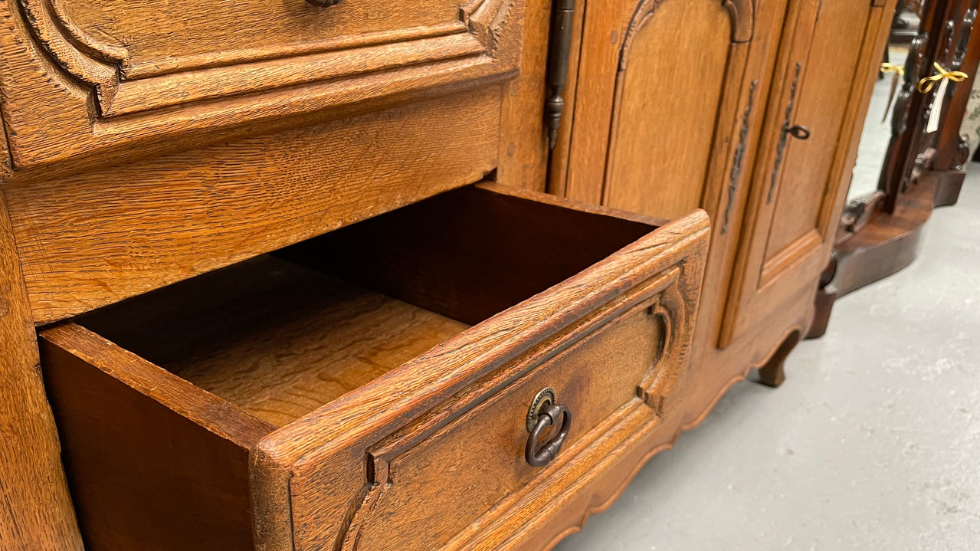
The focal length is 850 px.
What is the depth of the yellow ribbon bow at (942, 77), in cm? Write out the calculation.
Endpoints: (917, 90), (967, 73)
Physical size ≈ 14.4 cm
Size in pixels = sqrt((967 - 917)^2 + (90 - 73)^2) = 53 px
Depth = focal length * physical size / size in pixels = 850 * 14.4 / 53 = 230.9 cm
